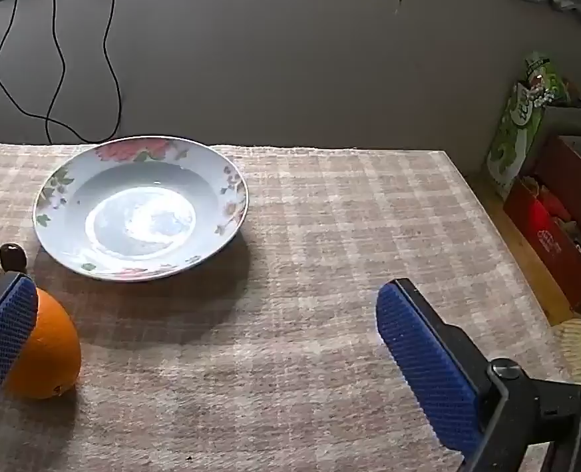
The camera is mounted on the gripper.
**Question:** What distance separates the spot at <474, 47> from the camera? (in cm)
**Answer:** 69 centimeters.

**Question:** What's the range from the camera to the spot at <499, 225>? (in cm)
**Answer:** 80 centimeters.

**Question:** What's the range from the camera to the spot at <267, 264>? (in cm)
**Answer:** 33 centimeters.

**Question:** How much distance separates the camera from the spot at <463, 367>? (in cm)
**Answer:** 8 centimeters.

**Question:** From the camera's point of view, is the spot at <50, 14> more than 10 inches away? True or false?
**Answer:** True.

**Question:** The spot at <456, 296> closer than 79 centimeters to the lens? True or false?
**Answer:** True.

